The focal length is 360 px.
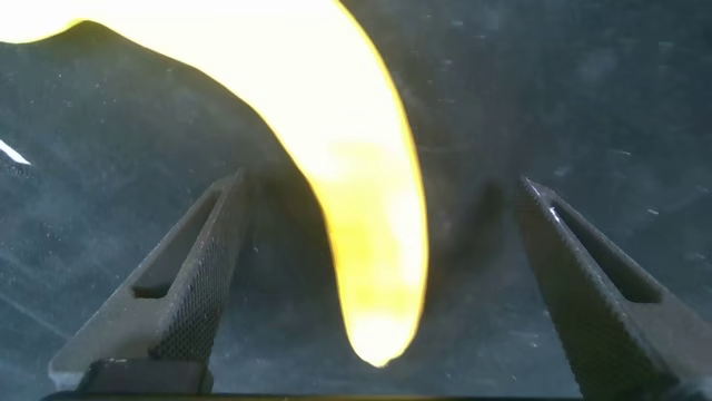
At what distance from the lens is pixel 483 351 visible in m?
0.198

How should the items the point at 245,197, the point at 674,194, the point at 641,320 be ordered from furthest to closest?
the point at 674,194
the point at 245,197
the point at 641,320

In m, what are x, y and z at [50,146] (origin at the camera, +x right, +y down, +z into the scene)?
(-0.102, -0.019, 0.120)

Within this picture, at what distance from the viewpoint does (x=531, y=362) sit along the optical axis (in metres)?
0.208

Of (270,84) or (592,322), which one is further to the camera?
(270,84)

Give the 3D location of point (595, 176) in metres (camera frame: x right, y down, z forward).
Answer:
(0.096, -0.011, 0.142)

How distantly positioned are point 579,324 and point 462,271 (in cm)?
7.5

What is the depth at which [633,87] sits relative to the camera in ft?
0.407

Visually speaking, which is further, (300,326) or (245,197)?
(300,326)

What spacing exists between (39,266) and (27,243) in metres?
0.012

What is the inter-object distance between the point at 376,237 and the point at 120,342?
78 millimetres

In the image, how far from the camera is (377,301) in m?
0.136

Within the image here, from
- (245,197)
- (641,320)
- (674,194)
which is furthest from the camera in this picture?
(674,194)

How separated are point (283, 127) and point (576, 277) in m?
0.092

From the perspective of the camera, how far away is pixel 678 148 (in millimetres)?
139

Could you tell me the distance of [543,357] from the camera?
20.6cm

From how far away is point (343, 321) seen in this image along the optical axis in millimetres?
177

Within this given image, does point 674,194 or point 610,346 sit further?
point 674,194

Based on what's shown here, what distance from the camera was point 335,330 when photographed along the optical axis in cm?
18.0

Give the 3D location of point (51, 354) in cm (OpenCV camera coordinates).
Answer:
(-14.7, 7.3, 17.5)

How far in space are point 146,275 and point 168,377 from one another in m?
0.029

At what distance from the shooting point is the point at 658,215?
0.156 metres

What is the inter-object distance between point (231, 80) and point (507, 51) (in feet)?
0.284
